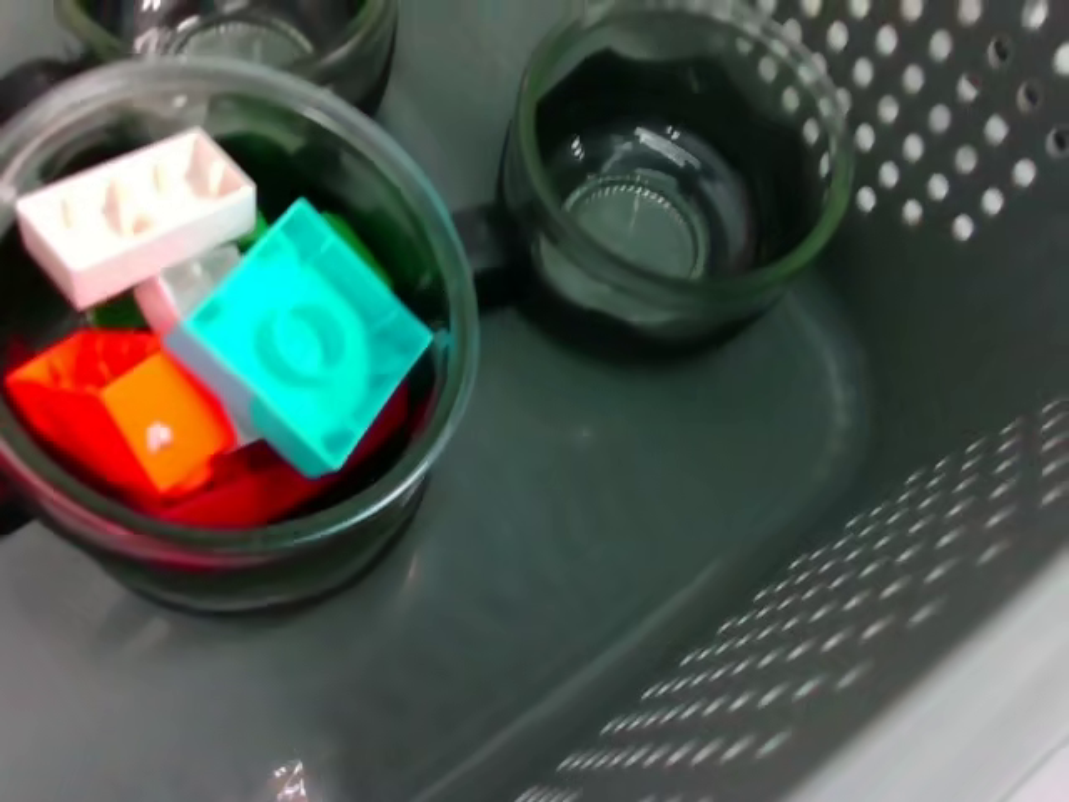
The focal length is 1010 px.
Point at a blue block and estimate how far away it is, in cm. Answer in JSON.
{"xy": [303, 341], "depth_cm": 16.3}
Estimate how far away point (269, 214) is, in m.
0.185
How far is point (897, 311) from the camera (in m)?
0.242
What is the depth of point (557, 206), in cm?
20.9
